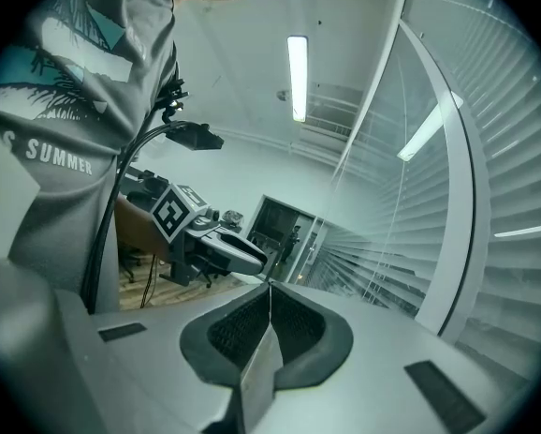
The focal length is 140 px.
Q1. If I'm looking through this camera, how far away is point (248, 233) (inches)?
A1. Estimated at 120.4 in.

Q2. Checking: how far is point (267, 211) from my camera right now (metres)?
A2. Point (267, 211) sits about 3.096 m away.

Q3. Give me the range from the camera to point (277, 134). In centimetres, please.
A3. I'd say 322.6 cm.

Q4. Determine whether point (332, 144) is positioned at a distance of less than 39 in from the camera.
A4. no

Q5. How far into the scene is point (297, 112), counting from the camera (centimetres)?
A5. It's about 175.1 cm away.

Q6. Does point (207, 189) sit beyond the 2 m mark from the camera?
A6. yes

